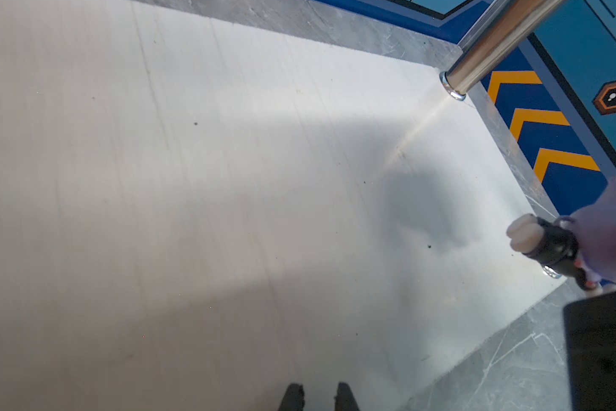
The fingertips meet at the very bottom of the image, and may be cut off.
the purple figurine lateral position vs fingertips (centimeters; count right as positive): 11.7
approach-axis distance from the jaw tips to the purple figurine (centimeters): 3.7
Gripper-view vertical move to the purple figurine: up
